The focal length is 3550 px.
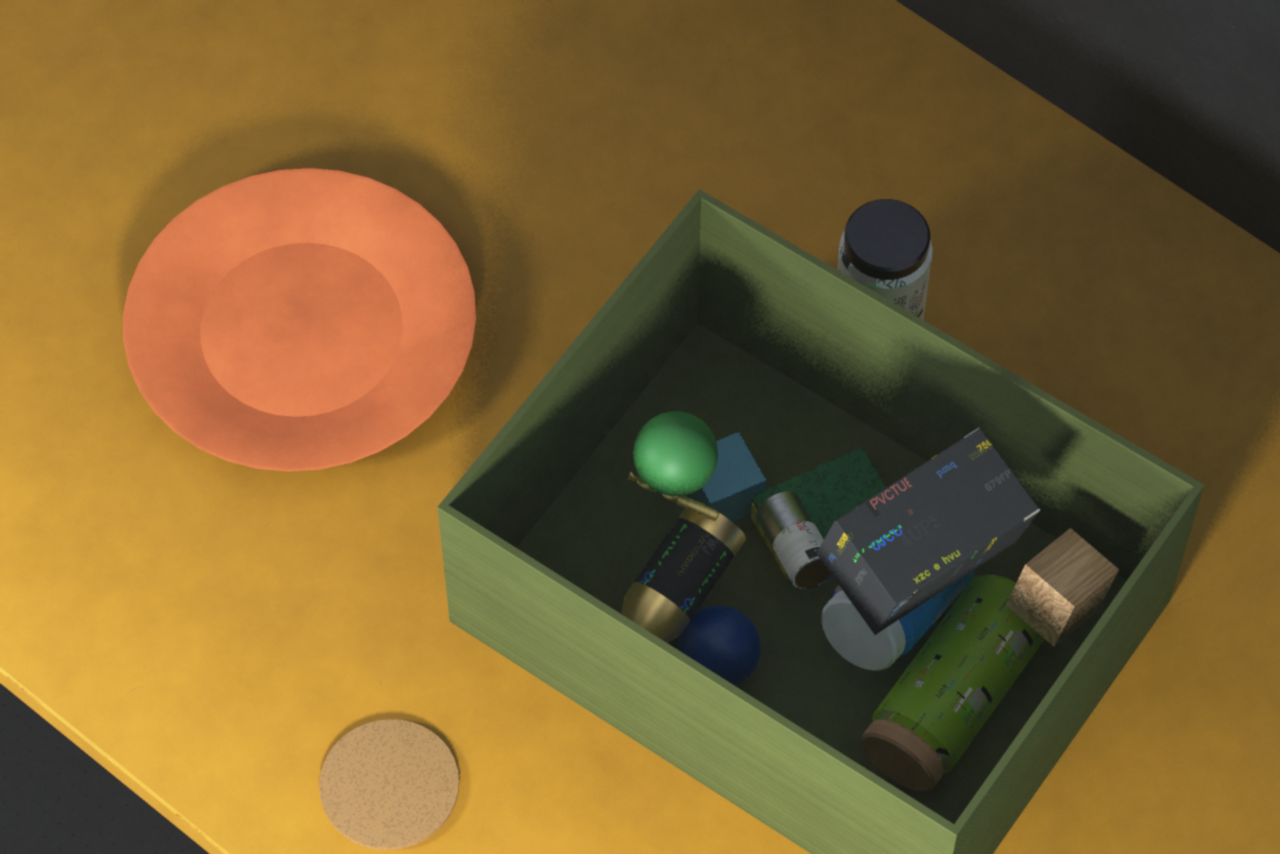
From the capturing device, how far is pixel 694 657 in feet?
7.847

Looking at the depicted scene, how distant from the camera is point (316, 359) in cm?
255.5

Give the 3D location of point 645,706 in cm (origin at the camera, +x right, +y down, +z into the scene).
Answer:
(0.4, 18.5, 235.4)

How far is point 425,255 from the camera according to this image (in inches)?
101.79

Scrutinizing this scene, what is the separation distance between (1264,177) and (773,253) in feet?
1.255

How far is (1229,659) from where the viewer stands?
244.4 cm

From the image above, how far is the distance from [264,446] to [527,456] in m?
0.219

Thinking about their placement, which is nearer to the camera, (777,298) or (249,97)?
(777,298)

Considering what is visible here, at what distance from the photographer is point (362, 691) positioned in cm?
243.2

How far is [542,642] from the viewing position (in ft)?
7.807

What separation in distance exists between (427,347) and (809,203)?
12.08 inches

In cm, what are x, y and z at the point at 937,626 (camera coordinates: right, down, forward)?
(20.2, 13.5, 241.1)

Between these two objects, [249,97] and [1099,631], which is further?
[249,97]

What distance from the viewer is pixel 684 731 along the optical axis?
2.345 metres

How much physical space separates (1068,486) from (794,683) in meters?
0.230

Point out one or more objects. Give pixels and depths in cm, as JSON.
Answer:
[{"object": "plate", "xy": [299, 319], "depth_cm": 257.1}, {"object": "ball", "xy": [675, 453], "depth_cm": 234.8}]

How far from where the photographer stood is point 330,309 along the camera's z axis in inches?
101.40

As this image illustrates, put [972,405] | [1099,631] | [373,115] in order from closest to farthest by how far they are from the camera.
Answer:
[1099,631], [972,405], [373,115]
